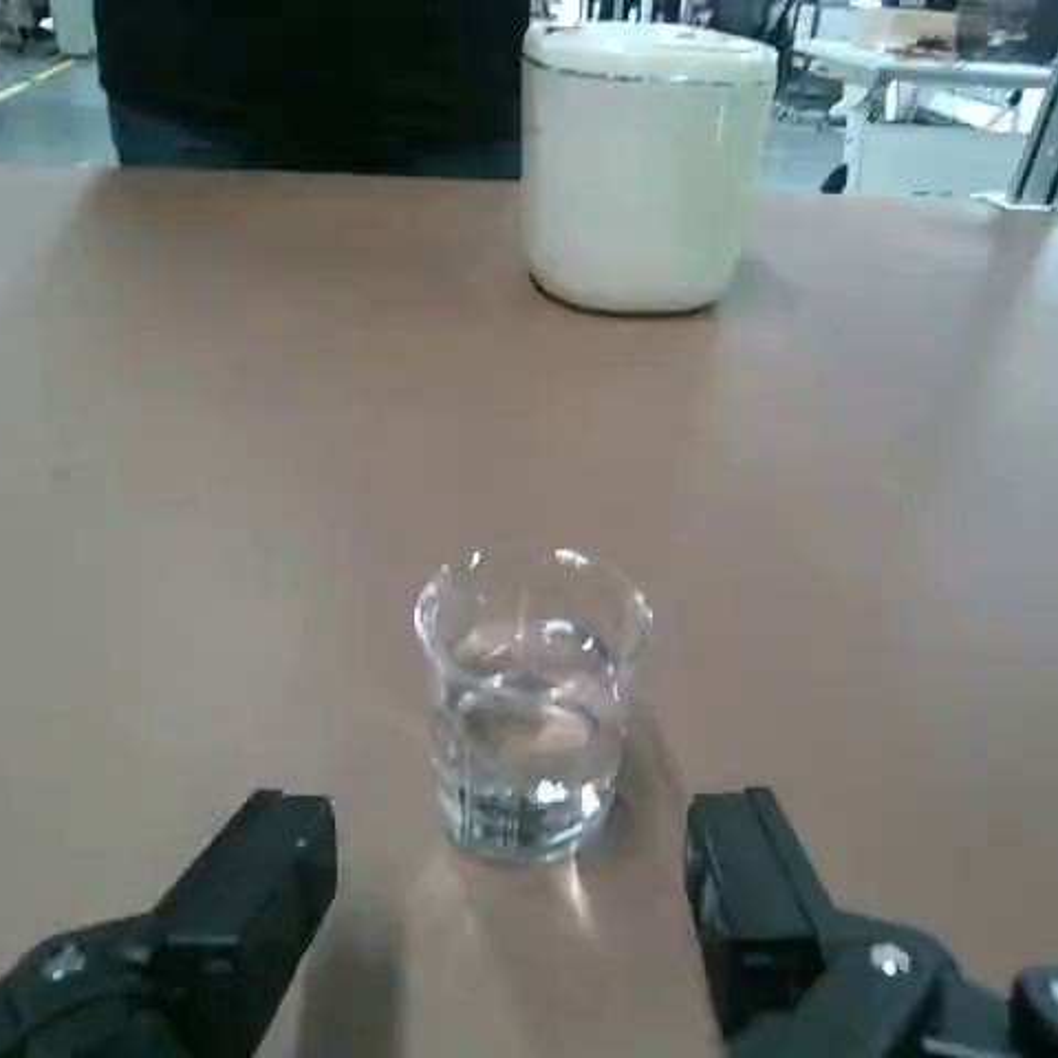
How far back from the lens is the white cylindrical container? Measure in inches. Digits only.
16.9
